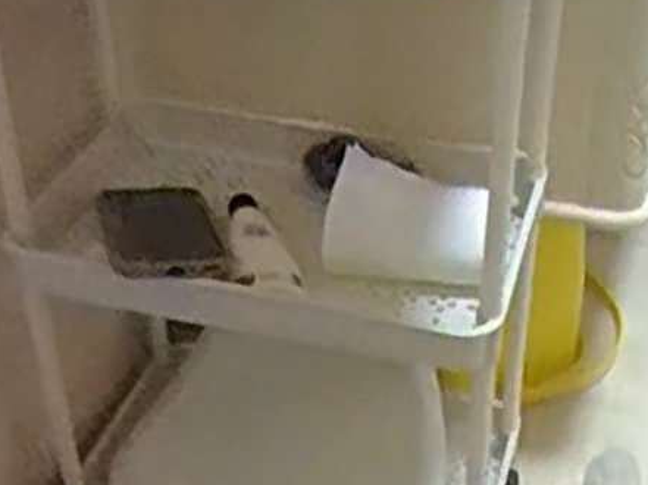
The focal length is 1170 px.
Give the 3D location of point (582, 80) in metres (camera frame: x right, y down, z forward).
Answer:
(0.197, -0.124, 0.878)

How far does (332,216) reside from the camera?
2.795 ft

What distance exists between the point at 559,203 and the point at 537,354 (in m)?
0.308

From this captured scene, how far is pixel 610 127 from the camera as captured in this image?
903 mm

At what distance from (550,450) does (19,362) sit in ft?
1.711

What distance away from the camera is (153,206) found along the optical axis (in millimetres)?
926

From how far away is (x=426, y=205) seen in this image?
85.8 centimetres

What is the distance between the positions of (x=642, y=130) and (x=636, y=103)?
0.024 metres

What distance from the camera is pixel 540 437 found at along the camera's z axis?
1164 mm

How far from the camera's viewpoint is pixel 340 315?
2.778 ft

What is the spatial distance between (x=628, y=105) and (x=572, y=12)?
9.6cm

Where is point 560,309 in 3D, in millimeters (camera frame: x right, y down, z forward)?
(244, 69, 1191)

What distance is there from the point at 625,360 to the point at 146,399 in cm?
50.6

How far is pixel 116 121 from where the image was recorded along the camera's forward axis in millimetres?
1005

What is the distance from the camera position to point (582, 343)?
123.8cm

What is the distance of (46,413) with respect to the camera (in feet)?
3.174

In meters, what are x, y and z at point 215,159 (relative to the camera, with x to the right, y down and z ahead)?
(-0.094, -0.073, 1.033)

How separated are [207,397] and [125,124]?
247 millimetres
